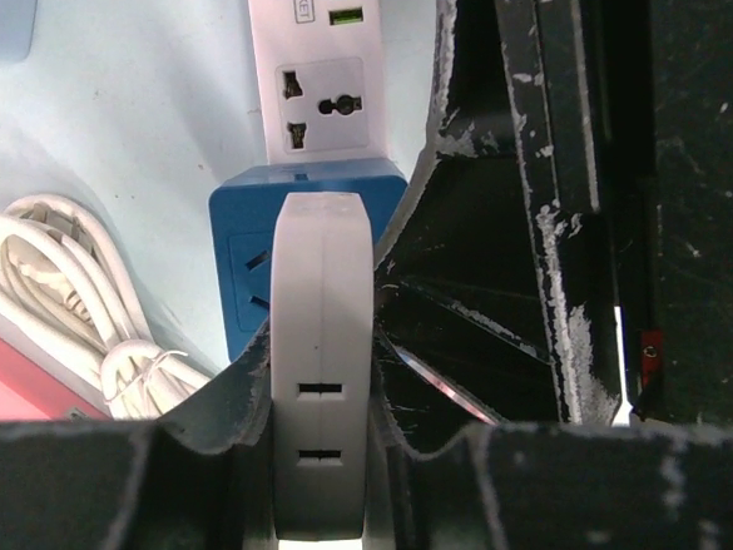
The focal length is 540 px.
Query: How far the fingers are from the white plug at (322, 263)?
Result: 0.060 metres
